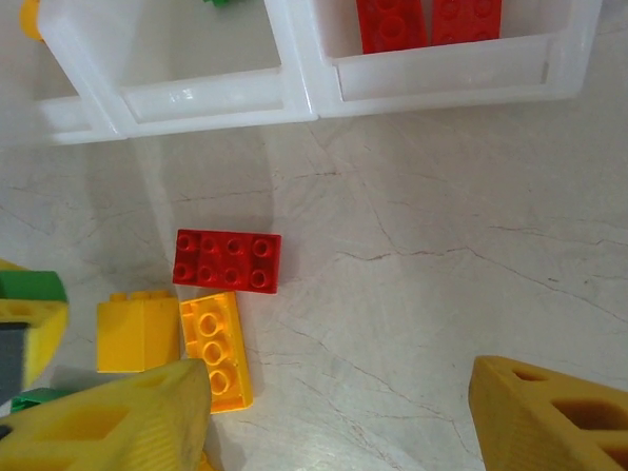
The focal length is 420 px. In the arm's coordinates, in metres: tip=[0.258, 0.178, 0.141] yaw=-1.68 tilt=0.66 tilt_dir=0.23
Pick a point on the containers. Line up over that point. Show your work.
Containers: at (211, 102)
Going straight down, the gripper lands at: (401, 329)
Error right in the picture: about -0.089 m
Error up in the picture: about 0.119 m
Picture right, in the arm's axes = (cos(yaw), sin(yaw)) = (cos(-1.68), sin(-1.68)) = (-0.109, -0.994)
Picture up, in the arm's axes = (-sin(yaw), cos(yaw)) = (0.994, -0.109)
Move = error right * picture right + error up * picture up = -0.089 * (-0.109, -0.994) + 0.119 * (0.994, -0.109) = (0.128, 0.075) m
Target = tip + move = (0.258, 0.178) + (0.128, 0.075) = (0.386, 0.253) m
Length of the move = sqrt(0.128^2 + 0.075^2) = 0.148 m
Lined up before the move (within 0.02 m)? 0.148 >= 0.02, so no
